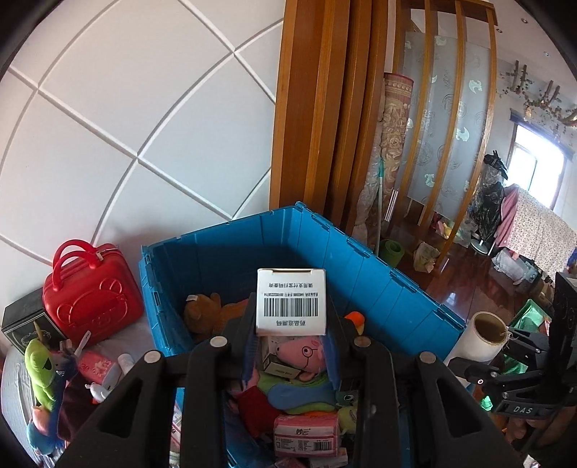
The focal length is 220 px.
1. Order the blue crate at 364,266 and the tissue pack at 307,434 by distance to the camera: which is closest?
The tissue pack, I think.
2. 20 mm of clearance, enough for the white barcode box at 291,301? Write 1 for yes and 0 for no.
0
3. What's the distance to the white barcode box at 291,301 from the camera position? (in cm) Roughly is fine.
Roughly 10 cm from the viewpoint.
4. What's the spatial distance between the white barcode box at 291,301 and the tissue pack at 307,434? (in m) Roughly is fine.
About 0.35 m apart.
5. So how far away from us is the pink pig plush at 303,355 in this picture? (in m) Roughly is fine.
0.41 m.
